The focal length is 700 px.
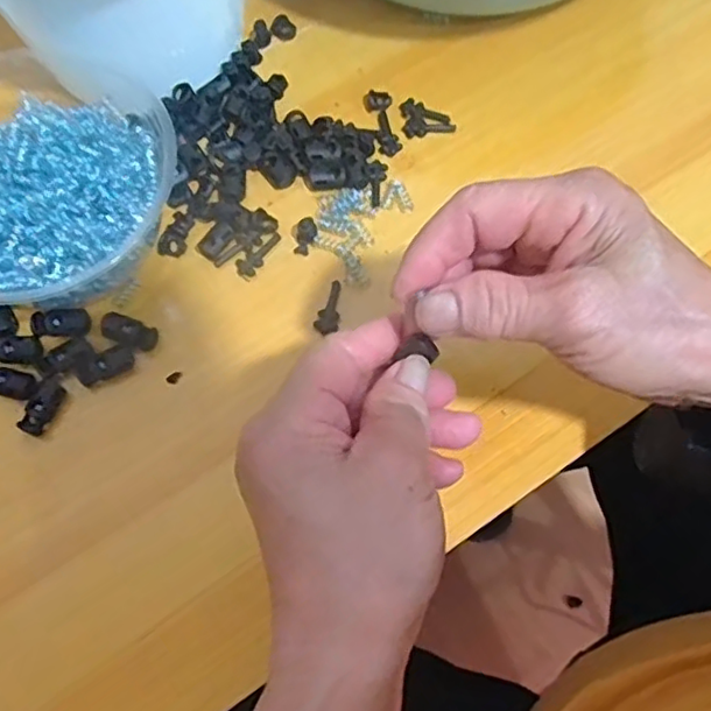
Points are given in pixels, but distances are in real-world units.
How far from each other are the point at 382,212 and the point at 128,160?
135mm

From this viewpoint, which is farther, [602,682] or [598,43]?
[598,43]

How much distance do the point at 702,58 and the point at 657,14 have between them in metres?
0.039

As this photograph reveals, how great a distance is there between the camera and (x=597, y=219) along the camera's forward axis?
224mm

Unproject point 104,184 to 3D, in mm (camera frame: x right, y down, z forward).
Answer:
(-126, -85, 349)

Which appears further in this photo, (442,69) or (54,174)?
(442,69)

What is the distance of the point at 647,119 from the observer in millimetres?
414

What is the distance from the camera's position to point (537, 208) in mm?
229

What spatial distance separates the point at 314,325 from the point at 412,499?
165 mm

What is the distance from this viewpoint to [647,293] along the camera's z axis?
22.0cm

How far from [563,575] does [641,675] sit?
0.525 meters

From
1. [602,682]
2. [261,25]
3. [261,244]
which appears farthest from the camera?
[261,25]

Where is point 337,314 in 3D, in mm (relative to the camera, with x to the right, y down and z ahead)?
(-9, -21, 361)

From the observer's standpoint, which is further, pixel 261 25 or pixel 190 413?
pixel 261 25

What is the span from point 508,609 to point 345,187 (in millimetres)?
594

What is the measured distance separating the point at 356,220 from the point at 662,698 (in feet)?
0.887

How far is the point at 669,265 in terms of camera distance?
221 mm

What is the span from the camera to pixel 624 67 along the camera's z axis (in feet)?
1.390

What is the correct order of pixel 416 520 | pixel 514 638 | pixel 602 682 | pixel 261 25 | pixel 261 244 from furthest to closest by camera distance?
pixel 514 638
pixel 261 25
pixel 261 244
pixel 602 682
pixel 416 520

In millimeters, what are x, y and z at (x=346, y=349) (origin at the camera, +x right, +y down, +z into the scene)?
(-3, -2, 249)

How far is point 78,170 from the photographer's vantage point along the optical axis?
0.351 metres

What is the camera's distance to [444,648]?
766 millimetres

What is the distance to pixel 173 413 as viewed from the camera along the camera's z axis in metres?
0.347
